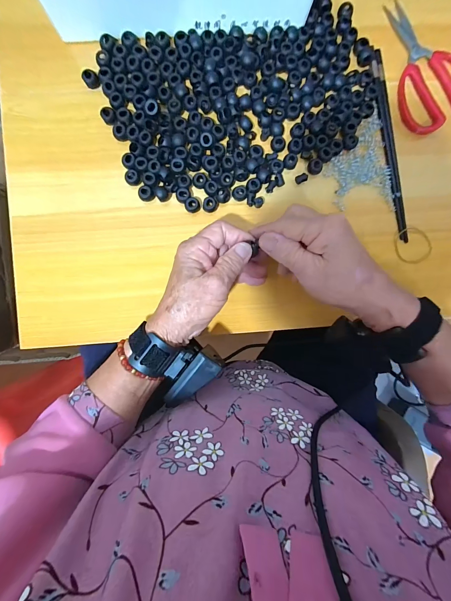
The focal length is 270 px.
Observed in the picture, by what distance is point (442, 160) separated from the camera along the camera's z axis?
1.126 ft

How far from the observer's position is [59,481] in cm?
21.4

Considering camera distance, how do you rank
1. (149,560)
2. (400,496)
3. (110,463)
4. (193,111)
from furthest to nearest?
(193,111), (110,463), (400,496), (149,560)

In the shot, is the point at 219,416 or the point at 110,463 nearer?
the point at 110,463

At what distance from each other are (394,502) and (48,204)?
1.482ft

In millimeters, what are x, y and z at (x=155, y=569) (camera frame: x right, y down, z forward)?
(-40, 154, 153)

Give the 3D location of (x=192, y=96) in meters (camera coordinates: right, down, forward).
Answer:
(-0.039, -0.238, 0.312)

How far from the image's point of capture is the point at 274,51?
1.026 feet

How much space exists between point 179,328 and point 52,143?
10.84 inches

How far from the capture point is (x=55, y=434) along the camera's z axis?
234mm

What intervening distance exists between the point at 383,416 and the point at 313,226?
1.079ft

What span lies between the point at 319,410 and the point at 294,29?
0.45m

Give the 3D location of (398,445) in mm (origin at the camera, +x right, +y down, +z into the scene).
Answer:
(239, 200, 370)

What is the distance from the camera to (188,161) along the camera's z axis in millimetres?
306

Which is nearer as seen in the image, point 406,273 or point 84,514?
point 84,514

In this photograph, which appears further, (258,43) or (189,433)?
(258,43)

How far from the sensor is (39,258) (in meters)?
0.32

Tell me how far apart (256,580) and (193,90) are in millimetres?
431

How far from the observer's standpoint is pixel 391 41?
0.34 metres

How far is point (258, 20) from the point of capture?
310 mm

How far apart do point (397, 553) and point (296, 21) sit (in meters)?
0.51

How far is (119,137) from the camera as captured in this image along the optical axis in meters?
0.31

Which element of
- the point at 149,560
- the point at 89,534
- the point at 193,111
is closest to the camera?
the point at 149,560
